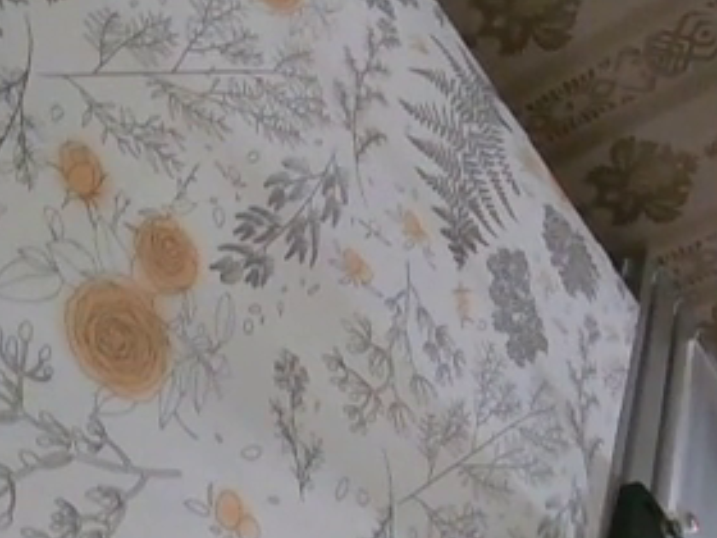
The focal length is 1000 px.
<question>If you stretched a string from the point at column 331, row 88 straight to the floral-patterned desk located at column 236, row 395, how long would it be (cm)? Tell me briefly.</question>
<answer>About 17.6 centimetres, straight-line.</answer>
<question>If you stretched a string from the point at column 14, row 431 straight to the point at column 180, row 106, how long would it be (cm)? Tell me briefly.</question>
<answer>About 15.3 centimetres, straight-line.</answer>
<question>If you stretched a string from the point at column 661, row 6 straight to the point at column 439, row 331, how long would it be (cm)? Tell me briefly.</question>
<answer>About 27.4 centimetres, straight-line.</answer>
